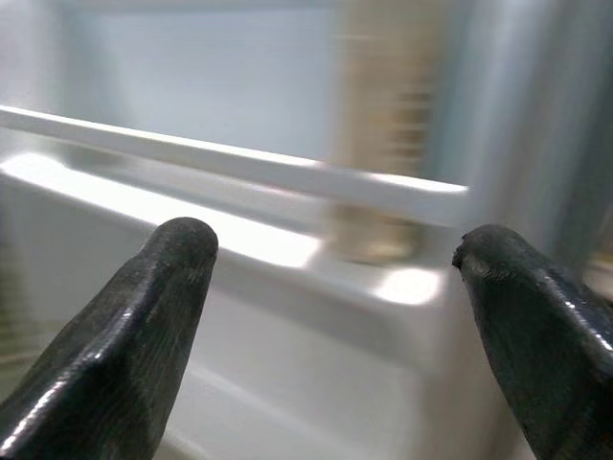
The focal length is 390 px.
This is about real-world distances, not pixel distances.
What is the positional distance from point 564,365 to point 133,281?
0.073 metres

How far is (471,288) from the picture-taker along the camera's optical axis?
0.310 feet

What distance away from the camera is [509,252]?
0.265ft

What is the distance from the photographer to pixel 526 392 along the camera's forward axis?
0.234 feet

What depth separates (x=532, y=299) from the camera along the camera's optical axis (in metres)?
0.070

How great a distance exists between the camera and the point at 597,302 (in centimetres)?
6.5

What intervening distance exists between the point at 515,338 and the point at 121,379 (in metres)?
0.070

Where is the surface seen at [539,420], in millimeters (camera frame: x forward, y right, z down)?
(68, 41, 34)

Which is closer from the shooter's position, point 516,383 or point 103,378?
point 103,378

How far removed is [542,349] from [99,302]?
76 mm

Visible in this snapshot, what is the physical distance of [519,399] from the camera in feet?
0.242

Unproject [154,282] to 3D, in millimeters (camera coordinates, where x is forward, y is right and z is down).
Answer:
(67, -26, 9)

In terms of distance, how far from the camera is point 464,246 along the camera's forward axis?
100 millimetres

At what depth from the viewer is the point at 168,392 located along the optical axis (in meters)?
0.071

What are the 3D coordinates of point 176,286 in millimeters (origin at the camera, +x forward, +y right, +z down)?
(72, -24, 11)

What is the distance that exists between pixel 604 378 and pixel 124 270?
0.262 ft

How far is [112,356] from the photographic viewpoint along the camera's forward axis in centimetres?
5.5

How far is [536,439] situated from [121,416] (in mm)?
71

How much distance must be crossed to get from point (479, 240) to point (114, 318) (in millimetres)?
79

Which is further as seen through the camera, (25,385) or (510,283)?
(510,283)
